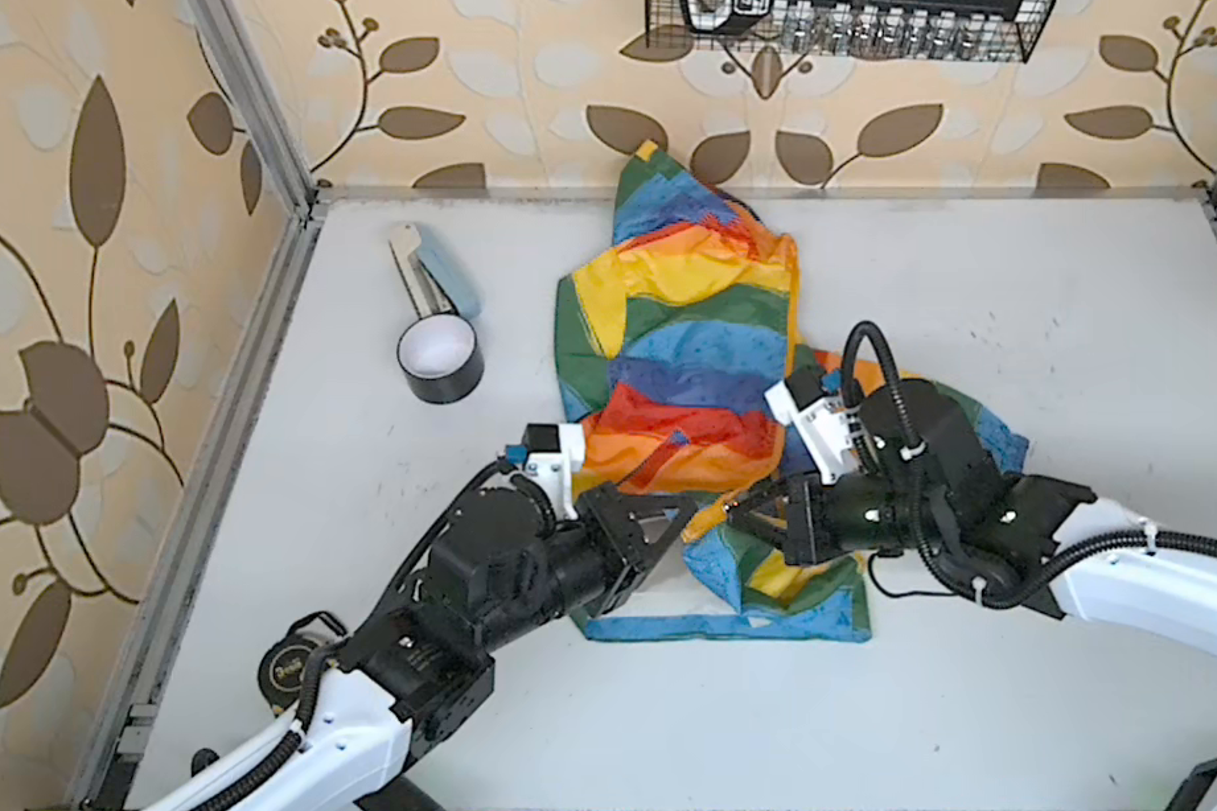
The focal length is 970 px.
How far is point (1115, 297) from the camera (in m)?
1.124
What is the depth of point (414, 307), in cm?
108.5
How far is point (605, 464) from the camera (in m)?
0.965
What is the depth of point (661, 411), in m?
0.969
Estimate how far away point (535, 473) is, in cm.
75.5
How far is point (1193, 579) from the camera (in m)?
0.529
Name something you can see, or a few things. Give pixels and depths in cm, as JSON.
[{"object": "black tape roll", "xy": [439, 355], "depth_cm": 107.7}]
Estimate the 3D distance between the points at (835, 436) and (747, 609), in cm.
16.7
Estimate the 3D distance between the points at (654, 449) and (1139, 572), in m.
0.517
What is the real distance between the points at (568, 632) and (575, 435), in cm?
22.6
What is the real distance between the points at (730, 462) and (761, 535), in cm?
17.2
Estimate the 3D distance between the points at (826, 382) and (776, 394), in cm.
4.1
